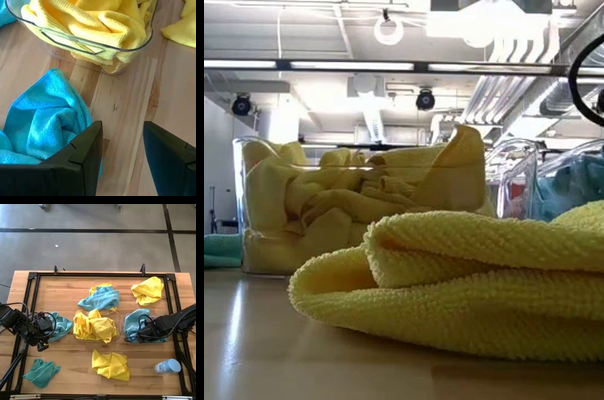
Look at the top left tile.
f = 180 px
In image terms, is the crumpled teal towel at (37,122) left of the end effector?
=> yes
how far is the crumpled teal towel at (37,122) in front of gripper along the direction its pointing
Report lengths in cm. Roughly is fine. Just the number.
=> 12
